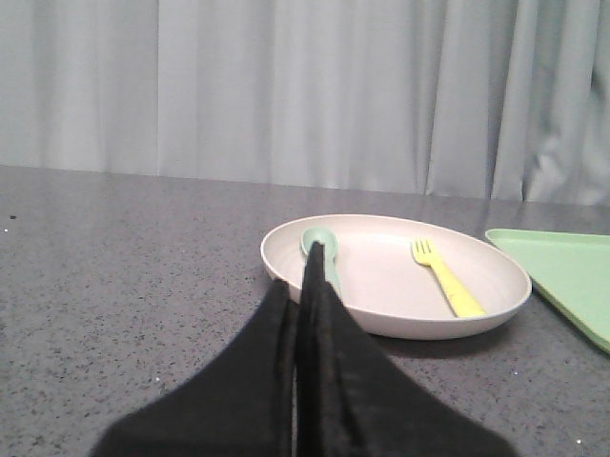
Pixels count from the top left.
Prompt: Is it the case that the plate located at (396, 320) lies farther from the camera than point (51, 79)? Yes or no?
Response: no

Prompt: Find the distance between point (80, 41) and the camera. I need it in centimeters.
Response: 70.1

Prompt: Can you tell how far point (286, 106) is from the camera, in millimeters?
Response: 739

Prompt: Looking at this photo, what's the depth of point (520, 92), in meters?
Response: 0.736

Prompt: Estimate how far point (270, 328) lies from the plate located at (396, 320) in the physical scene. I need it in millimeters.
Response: 226

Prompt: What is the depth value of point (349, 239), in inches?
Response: 19.5

